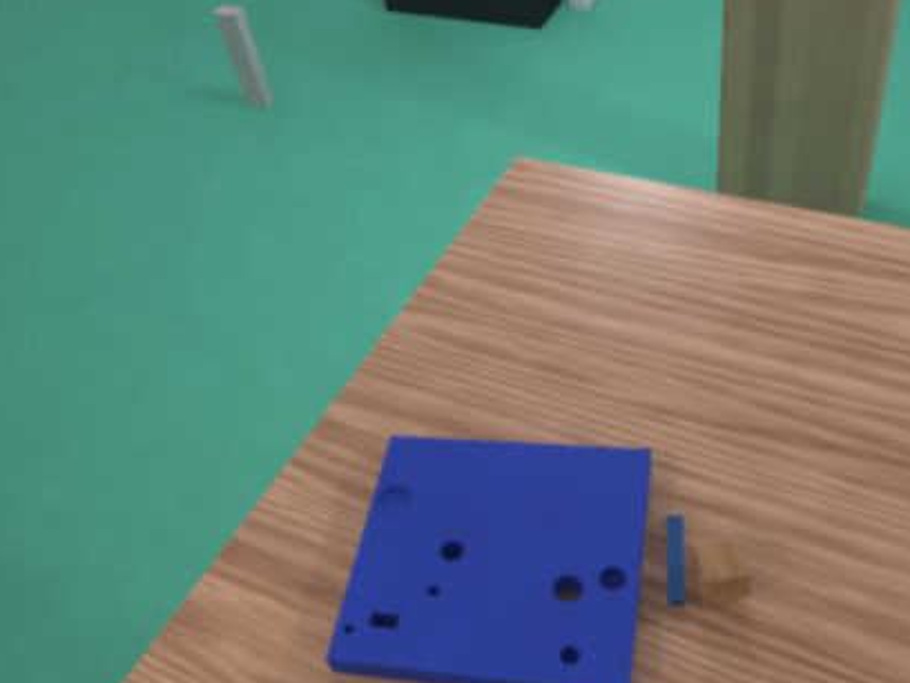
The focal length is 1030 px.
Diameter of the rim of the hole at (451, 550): 1.8 centimeters
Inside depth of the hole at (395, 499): 0.4 centimeters
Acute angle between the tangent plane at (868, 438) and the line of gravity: 90 deg
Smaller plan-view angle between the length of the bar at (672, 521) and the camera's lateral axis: 83 deg
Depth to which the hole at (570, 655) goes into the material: 1.4 centimeters
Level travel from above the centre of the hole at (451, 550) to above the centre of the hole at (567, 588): 9.1 centimeters
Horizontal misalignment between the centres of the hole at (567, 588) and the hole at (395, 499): 15.6 centimeters
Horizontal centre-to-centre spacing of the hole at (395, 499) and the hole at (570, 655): 18.9 centimeters
